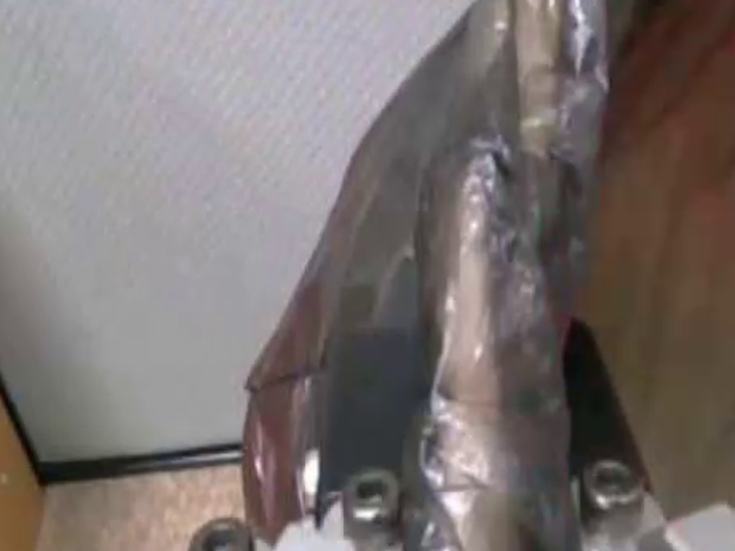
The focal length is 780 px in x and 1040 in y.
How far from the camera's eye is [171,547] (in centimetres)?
56.1

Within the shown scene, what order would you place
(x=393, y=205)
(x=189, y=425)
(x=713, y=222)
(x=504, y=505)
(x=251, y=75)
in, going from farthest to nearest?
(x=189, y=425), (x=251, y=75), (x=713, y=222), (x=393, y=205), (x=504, y=505)

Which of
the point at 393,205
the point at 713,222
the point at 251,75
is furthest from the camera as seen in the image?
the point at 251,75

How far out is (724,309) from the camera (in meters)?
0.203

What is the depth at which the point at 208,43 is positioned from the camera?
389mm

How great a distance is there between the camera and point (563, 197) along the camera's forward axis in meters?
0.113

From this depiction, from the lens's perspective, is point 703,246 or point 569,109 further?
point 703,246

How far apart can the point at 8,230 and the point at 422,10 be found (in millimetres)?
248

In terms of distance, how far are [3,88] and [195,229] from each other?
0.371ft

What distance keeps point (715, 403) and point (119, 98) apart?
30.5cm

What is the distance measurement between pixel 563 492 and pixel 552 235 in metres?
0.028

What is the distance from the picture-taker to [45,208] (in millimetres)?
439

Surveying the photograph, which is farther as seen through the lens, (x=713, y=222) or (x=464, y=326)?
(x=713, y=222)

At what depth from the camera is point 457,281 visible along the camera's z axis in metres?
0.108

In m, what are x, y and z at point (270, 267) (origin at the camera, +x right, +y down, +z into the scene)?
(-0.057, -0.003, 0.475)

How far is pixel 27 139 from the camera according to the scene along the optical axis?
0.414 meters

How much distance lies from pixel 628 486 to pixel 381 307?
49mm

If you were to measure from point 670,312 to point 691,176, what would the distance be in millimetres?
30

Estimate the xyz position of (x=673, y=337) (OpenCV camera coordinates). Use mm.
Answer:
(80, 12, 204)

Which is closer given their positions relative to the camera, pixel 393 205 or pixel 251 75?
pixel 393 205

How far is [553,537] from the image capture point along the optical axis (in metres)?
0.096

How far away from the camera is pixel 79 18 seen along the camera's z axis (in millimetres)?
377

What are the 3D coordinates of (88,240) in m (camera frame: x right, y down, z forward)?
(-0.158, -0.015, 0.455)
